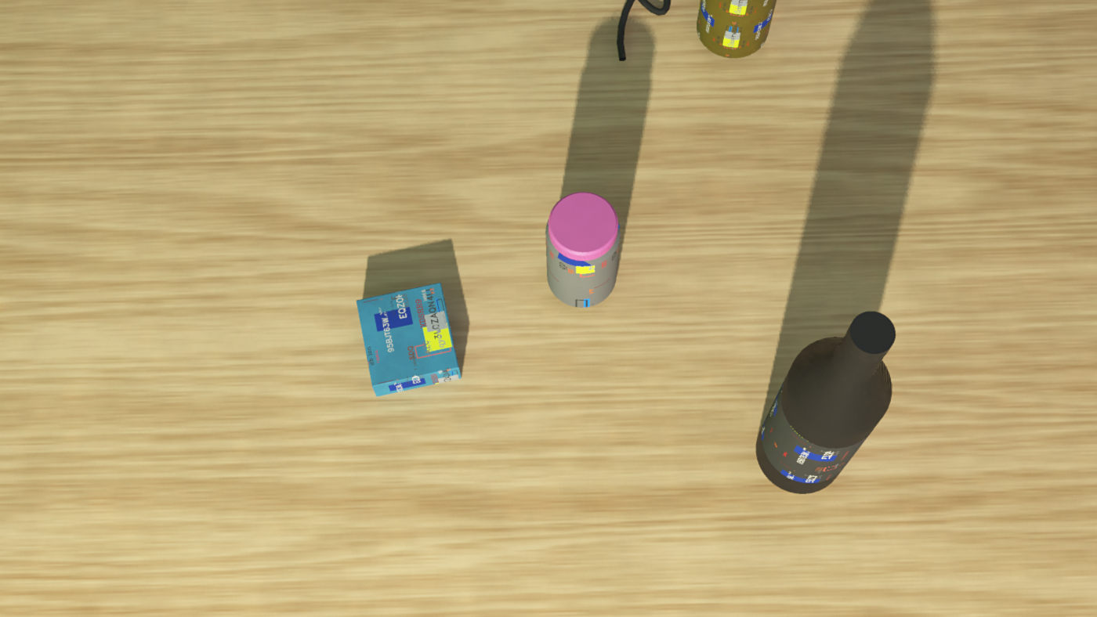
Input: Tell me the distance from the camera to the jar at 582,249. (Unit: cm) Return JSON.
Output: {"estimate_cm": 111.9}
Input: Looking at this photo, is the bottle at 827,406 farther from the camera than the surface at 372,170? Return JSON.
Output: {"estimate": false}
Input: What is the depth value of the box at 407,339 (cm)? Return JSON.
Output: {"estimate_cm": 118.9}
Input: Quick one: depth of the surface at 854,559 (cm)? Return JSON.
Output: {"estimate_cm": 114.7}
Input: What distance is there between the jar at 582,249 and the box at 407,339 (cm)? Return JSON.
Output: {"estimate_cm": 18.2}
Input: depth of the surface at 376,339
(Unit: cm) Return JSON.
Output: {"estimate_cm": 119.0}
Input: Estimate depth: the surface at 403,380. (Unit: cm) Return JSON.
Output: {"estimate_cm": 117.9}
